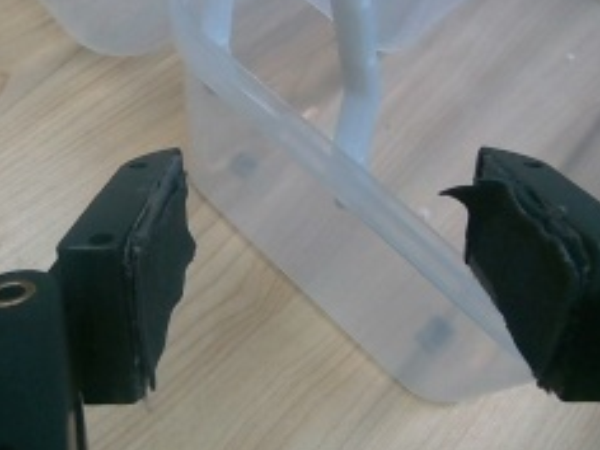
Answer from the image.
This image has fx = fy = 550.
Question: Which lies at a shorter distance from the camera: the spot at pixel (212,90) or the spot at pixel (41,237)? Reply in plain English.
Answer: The nearer one is the spot at pixel (212,90).

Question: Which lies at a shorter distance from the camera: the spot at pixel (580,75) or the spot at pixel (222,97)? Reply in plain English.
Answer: The nearer one is the spot at pixel (222,97).

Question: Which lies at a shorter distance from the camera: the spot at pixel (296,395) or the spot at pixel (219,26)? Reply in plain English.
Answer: The nearer one is the spot at pixel (219,26).

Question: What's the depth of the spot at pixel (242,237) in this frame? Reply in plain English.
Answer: That's 0.254 m.

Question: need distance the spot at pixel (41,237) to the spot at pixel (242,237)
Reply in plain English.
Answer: About 0.087 m, straight-line.

